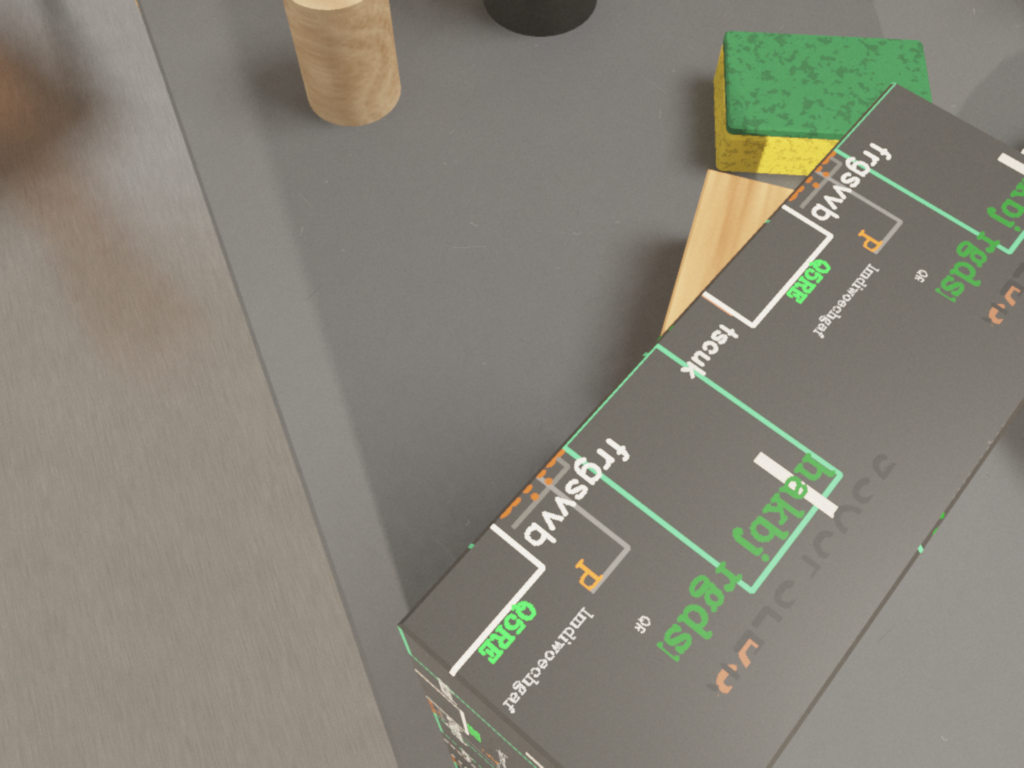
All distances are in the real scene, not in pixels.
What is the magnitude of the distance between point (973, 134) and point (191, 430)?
1154mm

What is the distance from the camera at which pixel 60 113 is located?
1487 mm

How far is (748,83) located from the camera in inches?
17.75

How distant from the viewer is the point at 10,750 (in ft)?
3.52

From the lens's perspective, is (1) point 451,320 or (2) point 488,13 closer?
(1) point 451,320

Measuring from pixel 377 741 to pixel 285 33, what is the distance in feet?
2.62

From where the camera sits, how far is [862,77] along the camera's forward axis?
0.45 m

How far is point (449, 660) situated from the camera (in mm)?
160

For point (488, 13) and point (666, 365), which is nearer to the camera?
point (666, 365)

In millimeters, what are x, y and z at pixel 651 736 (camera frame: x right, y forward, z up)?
(21, 154, -54)

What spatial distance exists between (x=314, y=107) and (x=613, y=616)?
37.8cm

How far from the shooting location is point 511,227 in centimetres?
45.3

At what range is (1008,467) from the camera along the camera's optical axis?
1.306ft

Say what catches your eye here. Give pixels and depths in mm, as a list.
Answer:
- sponge (802, 94): 448 mm

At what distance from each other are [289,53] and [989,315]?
403 mm

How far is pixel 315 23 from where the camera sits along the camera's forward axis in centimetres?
42.6

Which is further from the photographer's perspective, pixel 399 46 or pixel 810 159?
pixel 399 46

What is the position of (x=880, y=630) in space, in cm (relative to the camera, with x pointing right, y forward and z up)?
(13.6, 36.8, -9.1)
